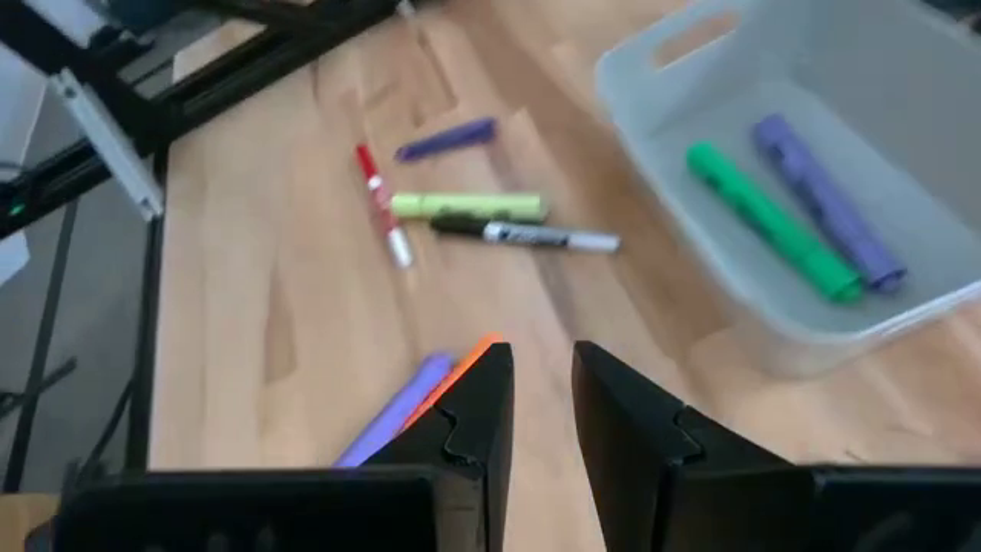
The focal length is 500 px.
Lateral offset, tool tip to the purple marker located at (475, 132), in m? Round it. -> left: 0.03 m
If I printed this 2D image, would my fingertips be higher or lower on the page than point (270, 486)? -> higher
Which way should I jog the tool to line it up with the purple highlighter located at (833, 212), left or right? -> right
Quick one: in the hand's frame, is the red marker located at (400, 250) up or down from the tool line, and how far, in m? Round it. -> down: 0.05 m
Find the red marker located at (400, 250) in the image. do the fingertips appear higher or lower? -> lower
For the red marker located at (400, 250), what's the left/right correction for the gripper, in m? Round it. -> left: 0.08 m
